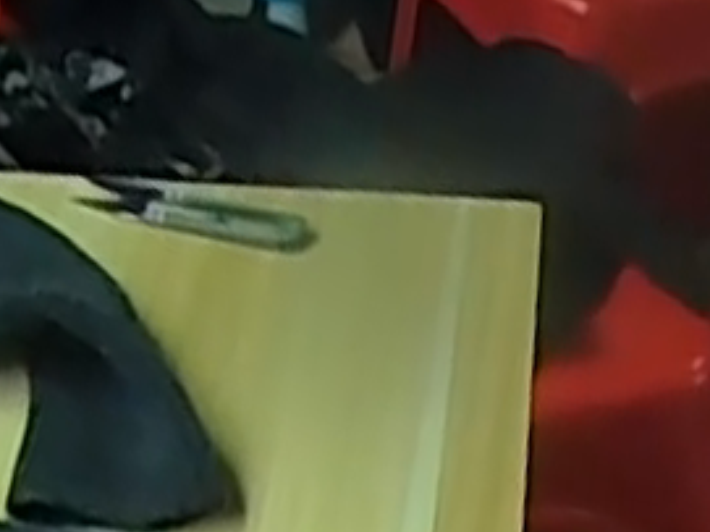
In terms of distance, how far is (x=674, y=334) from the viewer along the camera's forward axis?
41.06 inches

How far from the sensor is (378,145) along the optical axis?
1184mm

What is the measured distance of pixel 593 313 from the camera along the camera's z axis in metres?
1.014

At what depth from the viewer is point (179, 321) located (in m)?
0.709

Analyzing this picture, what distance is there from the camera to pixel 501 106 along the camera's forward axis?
4.130ft

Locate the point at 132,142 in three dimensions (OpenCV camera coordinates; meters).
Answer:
(-0.117, -0.065, 0.954)

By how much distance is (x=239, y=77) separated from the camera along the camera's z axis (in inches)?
45.38

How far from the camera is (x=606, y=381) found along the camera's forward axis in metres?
1.015

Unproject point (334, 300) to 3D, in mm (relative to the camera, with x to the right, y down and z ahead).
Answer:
(-8, 14, 731)

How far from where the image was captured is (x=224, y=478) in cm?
59.8

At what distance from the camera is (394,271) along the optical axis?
0.747m

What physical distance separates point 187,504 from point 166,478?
1.1 centimetres

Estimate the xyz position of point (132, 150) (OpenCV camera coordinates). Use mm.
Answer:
(-117, -61, 952)

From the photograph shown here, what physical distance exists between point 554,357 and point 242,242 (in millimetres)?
310
